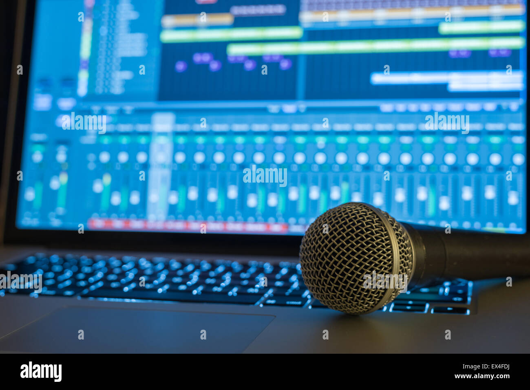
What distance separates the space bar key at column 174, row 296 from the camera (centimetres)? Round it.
about 39 cm
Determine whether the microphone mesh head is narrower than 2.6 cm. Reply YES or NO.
NO
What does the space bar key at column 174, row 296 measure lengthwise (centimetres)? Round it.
about 9 cm
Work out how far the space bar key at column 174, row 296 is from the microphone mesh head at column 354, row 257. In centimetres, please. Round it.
about 10 cm
